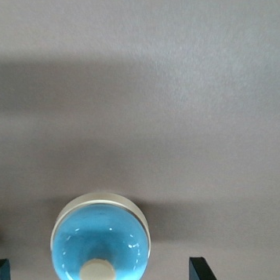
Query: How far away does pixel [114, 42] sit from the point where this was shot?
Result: 0.175 m
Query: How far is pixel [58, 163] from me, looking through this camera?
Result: 0.185 m
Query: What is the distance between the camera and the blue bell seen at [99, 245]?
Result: 0.158 m
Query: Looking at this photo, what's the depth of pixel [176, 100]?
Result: 0.184 m
